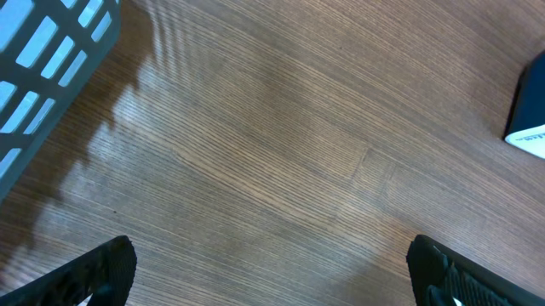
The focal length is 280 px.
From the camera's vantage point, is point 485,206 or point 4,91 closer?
point 4,91

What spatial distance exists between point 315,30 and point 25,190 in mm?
286

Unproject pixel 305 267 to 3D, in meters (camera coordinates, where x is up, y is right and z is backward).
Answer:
(-0.107, 0.029, -0.259)

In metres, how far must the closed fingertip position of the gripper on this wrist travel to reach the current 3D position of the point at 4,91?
0.151

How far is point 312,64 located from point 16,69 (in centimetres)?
21.8

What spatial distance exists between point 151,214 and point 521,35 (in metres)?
0.460

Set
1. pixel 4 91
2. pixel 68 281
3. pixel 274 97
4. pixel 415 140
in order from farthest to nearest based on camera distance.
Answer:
pixel 415 140, pixel 274 97, pixel 4 91, pixel 68 281

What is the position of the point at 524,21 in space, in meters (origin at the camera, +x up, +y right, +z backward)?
(0.162, 0.306, -0.335)

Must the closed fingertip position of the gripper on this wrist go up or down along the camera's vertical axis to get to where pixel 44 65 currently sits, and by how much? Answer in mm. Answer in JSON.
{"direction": "up", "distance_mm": 83}

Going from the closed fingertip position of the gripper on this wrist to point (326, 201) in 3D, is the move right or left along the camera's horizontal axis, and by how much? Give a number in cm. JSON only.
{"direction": "right", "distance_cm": 5.1}

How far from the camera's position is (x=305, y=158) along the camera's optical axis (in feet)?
0.867

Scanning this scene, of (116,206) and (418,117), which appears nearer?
(116,206)

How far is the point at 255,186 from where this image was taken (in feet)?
0.829

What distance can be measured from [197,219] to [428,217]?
237 millimetres

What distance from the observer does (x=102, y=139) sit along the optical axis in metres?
0.227

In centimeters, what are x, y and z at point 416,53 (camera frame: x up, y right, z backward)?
(10.9, 15.5, -29.8)

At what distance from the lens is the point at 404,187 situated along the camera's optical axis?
0.939 feet

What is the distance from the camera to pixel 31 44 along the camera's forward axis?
0.134 m

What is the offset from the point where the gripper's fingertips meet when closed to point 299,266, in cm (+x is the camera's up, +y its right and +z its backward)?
(-7.2, 2.4, -16.3)

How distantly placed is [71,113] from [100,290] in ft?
0.648

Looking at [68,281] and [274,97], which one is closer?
[68,281]

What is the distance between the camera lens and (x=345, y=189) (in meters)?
0.272

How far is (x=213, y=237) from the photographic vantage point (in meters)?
0.242

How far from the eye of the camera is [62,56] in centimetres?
16.5

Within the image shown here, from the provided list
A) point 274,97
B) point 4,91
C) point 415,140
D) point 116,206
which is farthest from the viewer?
point 415,140

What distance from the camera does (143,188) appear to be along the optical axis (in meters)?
0.232

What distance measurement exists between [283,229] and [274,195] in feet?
0.108
